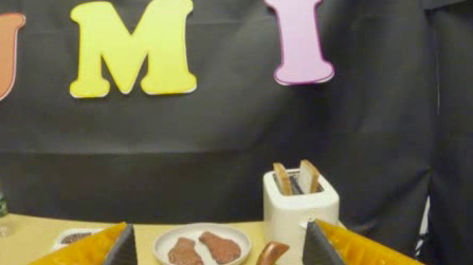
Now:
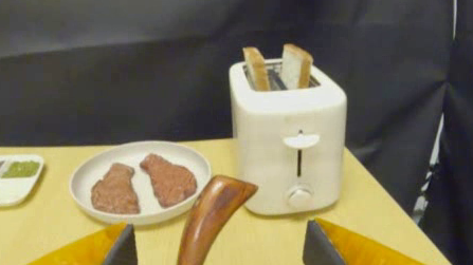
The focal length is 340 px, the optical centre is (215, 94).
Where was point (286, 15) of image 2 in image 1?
[303, 129]
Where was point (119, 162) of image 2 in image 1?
[183, 236]
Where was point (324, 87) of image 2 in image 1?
[326, 191]
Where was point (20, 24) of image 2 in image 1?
[94, 128]
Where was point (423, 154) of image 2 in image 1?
[414, 226]
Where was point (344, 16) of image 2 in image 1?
[347, 126]
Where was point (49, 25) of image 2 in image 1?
[121, 131]
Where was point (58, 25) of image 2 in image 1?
[129, 132]
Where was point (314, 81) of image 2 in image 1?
[320, 187]
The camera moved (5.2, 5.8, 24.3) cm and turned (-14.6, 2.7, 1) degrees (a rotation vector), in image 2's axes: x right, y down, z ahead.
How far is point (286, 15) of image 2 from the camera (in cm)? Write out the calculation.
Match in image 1: (303, 129)
Lens distortion: too large to triangulate
Depth by eye ≈ 69.1 cm
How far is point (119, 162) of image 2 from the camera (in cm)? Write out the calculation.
Match in image 1: (183, 236)
Lens distortion: too large to triangulate
Depth by eye ≈ 51.9 cm
